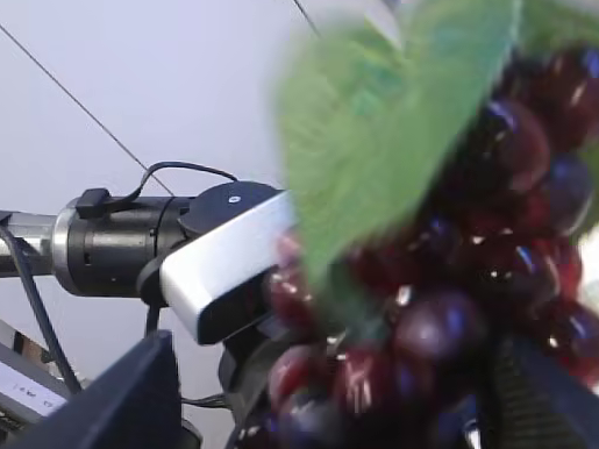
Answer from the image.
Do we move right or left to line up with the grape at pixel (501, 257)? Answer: It's right for the grape at pixel (501, 257).
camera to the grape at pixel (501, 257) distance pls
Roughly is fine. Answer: I'd say 11cm.
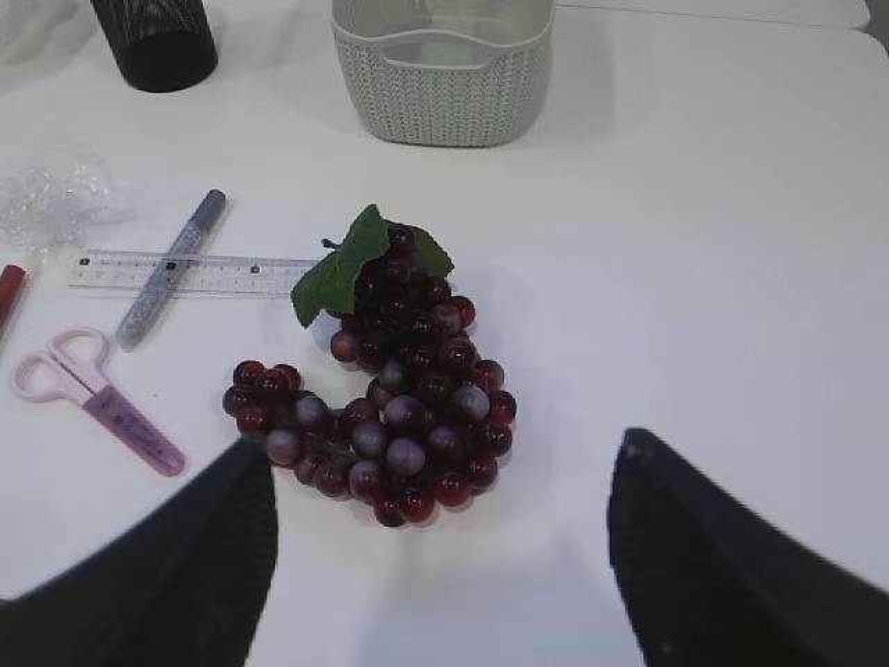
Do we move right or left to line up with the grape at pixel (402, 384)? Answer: It's left for the grape at pixel (402, 384).
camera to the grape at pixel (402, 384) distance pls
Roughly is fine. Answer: I'd say 35cm.
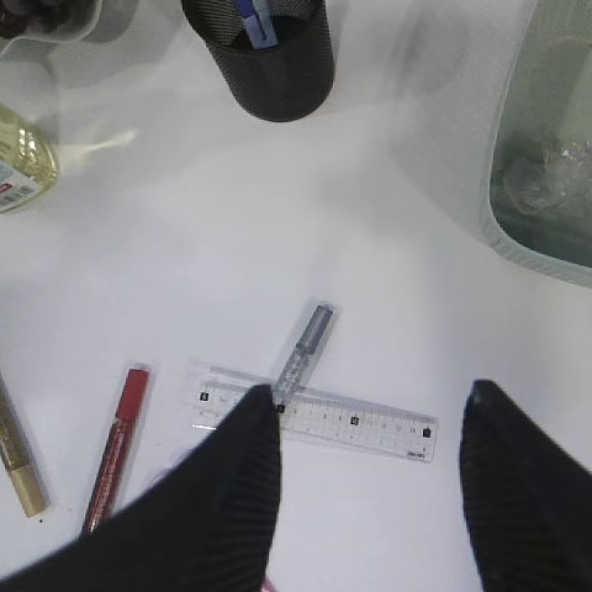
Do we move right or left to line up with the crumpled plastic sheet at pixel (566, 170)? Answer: It's right for the crumpled plastic sheet at pixel (566, 170).
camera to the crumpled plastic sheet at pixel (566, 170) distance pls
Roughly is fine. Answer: I'd say 41cm.
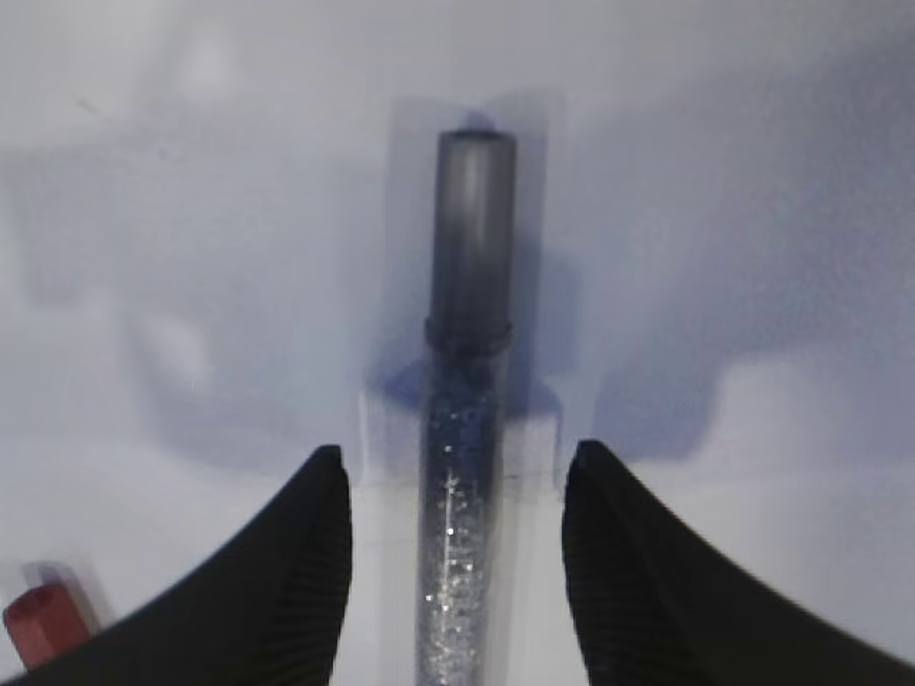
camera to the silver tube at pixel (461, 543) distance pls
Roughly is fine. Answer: I'd say 12cm.
